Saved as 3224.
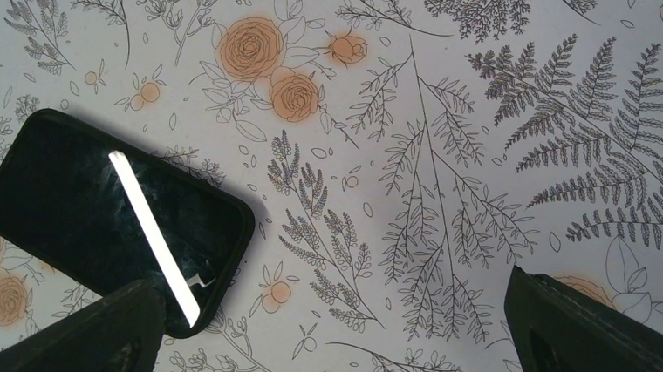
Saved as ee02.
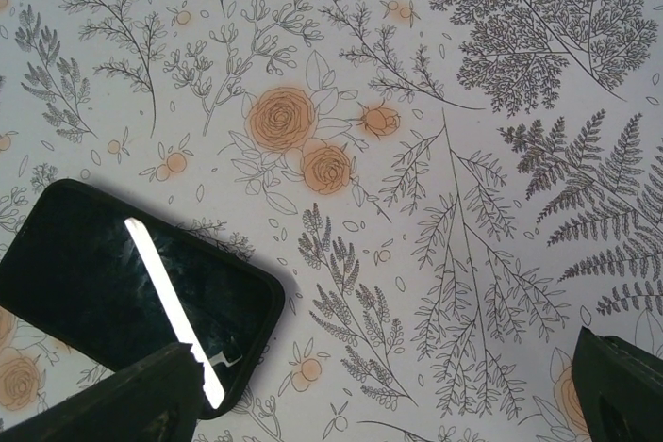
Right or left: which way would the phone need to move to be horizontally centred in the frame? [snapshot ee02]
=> right
